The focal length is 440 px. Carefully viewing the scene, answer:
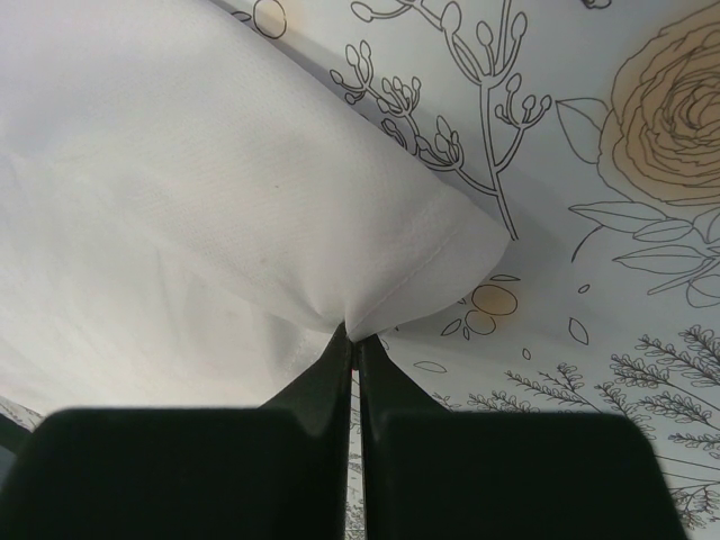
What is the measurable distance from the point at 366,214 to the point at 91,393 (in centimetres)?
26.8

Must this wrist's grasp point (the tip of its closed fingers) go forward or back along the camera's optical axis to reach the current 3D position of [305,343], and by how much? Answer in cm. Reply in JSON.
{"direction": "forward", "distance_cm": 2.4}

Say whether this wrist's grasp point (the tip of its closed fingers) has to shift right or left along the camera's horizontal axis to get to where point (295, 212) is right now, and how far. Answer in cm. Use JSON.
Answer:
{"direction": "left", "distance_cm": 1.8}

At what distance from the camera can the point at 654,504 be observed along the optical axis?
0.096 feet

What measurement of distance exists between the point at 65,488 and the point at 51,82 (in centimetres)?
15.5

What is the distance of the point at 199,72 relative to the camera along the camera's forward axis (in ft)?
0.383

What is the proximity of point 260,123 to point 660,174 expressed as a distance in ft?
0.315

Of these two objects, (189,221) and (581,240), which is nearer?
(581,240)

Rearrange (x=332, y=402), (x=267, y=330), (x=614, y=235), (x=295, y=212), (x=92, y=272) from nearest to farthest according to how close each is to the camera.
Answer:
(x=332, y=402) < (x=614, y=235) < (x=295, y=212) < (x=267, y=330) < (x=92, y=272)

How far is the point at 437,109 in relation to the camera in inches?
4.02

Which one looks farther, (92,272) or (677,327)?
(92,272)

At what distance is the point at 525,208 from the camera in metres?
0.108

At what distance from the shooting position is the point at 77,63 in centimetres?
13.1

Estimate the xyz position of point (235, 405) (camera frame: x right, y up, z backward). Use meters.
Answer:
(-0.063, -0.066, -0.224)

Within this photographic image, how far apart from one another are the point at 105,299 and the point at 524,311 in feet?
0.637

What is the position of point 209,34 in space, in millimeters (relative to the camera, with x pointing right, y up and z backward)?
(-37, 60, -109)

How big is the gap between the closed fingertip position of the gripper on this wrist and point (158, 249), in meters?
0.088

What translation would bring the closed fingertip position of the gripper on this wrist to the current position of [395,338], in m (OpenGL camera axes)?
(0.013, -0.003, -0.003)

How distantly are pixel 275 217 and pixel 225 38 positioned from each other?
5.0 cm

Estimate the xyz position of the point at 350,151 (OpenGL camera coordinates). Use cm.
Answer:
(-0.3, 3.1, -11.1)

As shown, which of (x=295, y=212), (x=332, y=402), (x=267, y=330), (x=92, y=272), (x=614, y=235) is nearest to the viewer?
(x=332, y=402)

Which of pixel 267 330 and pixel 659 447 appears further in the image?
pixel 267 330

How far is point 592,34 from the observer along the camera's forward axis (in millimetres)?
83

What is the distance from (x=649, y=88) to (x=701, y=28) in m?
0.011

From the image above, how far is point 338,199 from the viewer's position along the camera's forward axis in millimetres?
122

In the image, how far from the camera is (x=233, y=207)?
0.459ft

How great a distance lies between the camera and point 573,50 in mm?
86
